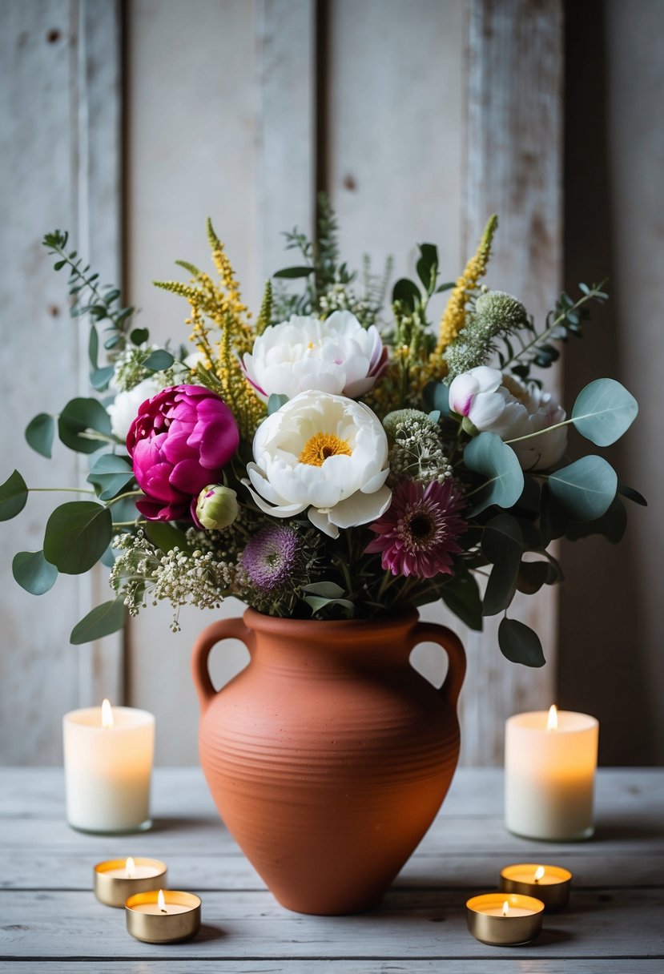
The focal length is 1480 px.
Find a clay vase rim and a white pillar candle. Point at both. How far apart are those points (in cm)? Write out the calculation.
Clay vase rim: at (327, 625), depth ≈ 114.3 cm
White pillar candle: at (550, 774), depth ≈ 135.6 cm
Gap in the image plane ≈ 25.7 cm
Depth gap = 135.6 - 114.3 = 21.3 cm
Straight-line distance = √(gap in the image plane² + depth gap²) = √(25.7² + 21.3²) = 33.4 cm
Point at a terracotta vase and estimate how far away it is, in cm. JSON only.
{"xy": [329, 752], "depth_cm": 112.1}
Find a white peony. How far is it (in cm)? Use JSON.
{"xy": [320, 461], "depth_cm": 111.5}
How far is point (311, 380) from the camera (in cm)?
113.5
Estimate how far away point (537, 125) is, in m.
1.819
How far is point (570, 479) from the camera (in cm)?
114.7
